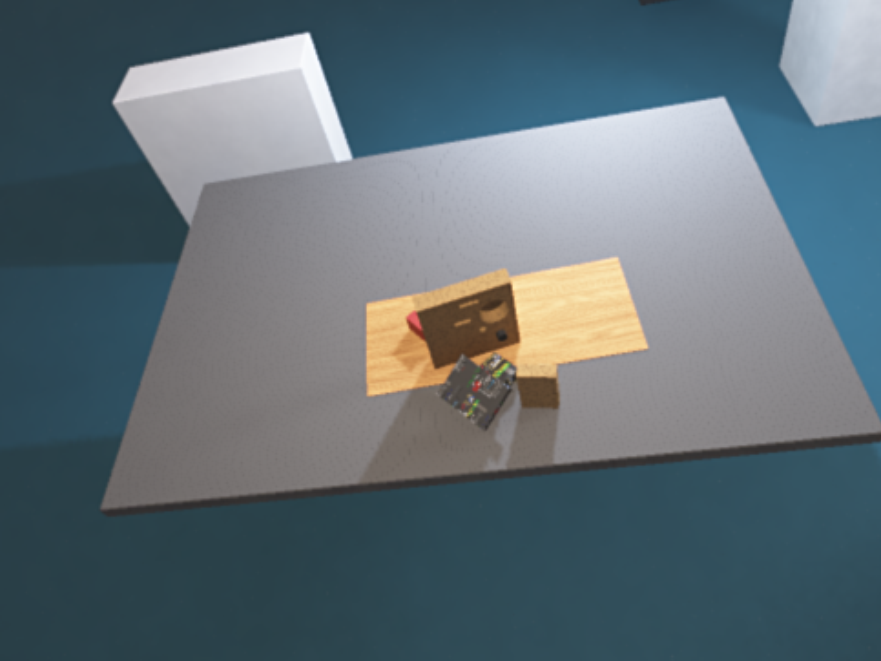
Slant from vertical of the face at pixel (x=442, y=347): 0 degrees
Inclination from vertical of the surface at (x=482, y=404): 61 degrees
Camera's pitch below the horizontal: 49 degrees
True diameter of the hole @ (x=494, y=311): 5 centimeters
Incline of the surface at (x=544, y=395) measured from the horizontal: 90 degrees
